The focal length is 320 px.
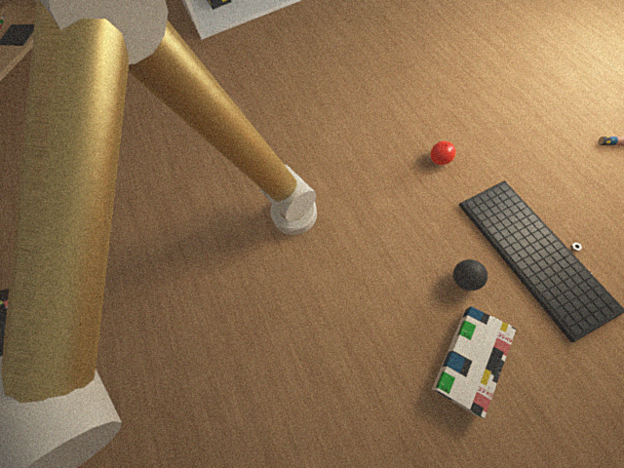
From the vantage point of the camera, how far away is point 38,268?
9.89 inches

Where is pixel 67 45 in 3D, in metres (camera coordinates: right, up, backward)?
(-0.185, 0.143, -0.245)

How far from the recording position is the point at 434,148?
81.0 centimetres

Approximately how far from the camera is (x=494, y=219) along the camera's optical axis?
748mm

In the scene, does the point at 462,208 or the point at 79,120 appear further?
the point at 462,208

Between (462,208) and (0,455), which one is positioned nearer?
(0,455)

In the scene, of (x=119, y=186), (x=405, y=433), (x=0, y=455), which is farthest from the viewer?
(x=119, y=186)

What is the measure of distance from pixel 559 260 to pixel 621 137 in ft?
1.275

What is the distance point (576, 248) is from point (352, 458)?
0.654 metres

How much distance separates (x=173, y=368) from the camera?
69.7 centimetres

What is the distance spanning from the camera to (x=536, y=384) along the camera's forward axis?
0.622 m

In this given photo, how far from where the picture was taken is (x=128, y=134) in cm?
98.9

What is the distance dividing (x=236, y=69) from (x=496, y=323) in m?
1.032

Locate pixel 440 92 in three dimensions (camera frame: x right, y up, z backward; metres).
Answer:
(0.373, 0.413, -0.942)

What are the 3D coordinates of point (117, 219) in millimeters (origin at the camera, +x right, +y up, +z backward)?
(-520, 38, -865)

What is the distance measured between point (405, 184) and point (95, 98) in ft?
2.304

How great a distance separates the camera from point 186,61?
1.124 ft

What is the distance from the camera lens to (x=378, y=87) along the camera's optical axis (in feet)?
3.188

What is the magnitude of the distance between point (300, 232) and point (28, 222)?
57.0 cm

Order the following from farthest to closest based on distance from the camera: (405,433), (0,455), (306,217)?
(306,217)
(405,433)
(0,455)

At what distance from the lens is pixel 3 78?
3.793ft

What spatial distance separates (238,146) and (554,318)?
27.33 inches

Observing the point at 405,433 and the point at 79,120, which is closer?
the point at 79,120
